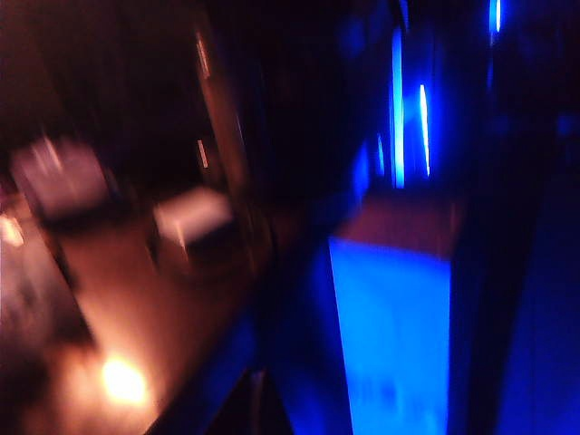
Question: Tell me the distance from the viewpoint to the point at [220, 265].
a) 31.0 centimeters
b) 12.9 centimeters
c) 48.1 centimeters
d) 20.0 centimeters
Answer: c

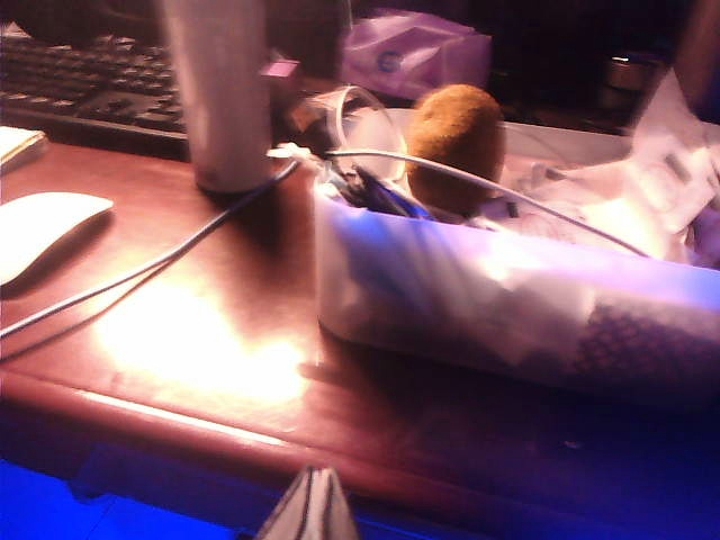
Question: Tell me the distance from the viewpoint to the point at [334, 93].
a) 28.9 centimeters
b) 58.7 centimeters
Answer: b

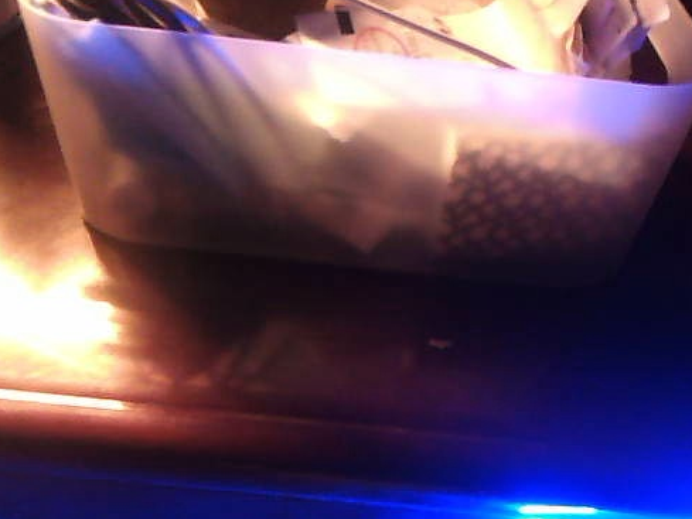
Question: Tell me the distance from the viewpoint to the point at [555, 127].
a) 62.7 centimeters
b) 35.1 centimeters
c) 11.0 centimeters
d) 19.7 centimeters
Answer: d

